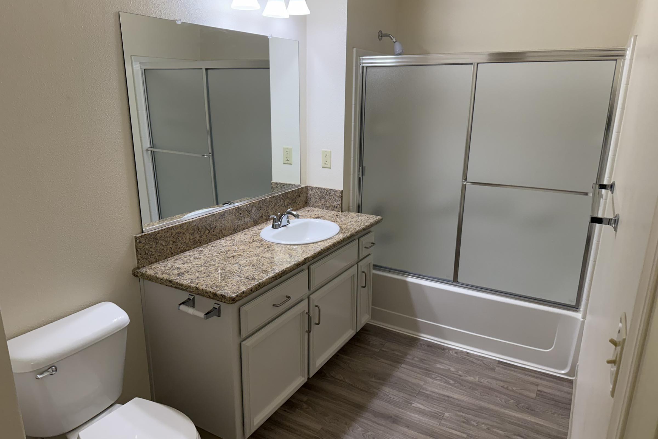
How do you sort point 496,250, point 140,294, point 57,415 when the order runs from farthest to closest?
point 496,250, point 140,294, point 57,415

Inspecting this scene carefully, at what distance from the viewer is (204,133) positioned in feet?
7.03

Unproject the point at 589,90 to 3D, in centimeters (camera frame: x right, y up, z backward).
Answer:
(134, 66, -229)

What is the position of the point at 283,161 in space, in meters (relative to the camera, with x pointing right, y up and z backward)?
(-0.28, 0.36, -2.73)

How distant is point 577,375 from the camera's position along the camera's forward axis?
2.32 metres

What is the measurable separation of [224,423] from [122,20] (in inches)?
65.6

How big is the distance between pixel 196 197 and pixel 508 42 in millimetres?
2202

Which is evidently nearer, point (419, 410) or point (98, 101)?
point (98, 101)

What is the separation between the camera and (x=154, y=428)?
1.53 meters

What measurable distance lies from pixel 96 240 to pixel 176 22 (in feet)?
3.23

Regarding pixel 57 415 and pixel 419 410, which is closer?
pixel 57 415

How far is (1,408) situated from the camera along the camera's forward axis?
2.36 ft

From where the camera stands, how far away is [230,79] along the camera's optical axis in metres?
2.28

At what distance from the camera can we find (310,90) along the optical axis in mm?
2828

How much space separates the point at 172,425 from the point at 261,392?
47 centimetres

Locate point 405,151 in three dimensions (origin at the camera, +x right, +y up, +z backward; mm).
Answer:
(486, 433, -2848)

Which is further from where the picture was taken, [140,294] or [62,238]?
[140,294]

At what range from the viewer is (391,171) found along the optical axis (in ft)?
9.59

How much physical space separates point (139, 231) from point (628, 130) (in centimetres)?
195

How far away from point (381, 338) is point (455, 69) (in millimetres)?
1746

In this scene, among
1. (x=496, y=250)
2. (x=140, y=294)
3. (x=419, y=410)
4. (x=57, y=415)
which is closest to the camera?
(x=57, y=415)

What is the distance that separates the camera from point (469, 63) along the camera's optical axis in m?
2.55

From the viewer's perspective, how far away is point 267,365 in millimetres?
1969
